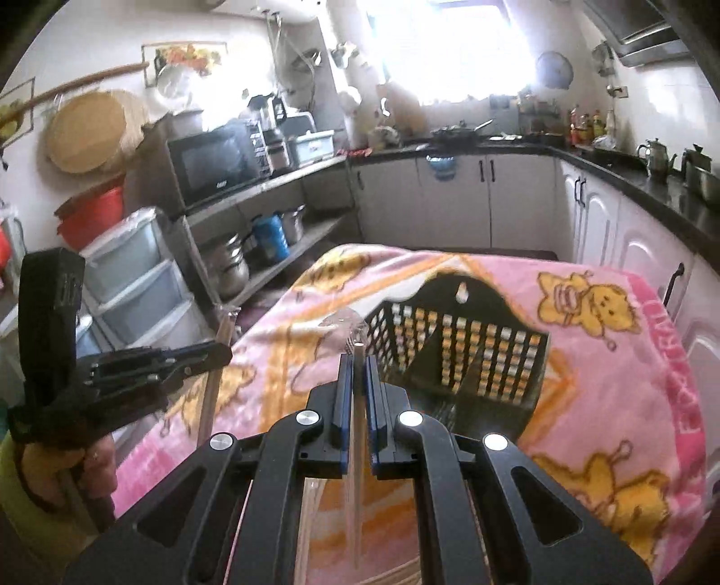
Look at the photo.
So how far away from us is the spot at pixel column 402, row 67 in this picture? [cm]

about 160 cm

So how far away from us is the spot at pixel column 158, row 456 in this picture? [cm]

about 28 cm

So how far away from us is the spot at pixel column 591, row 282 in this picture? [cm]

about 40 cm

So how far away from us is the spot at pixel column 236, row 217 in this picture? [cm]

about 135 cm

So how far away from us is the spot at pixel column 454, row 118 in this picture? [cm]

about 164 cm

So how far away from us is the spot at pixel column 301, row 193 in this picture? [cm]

about 183 cm

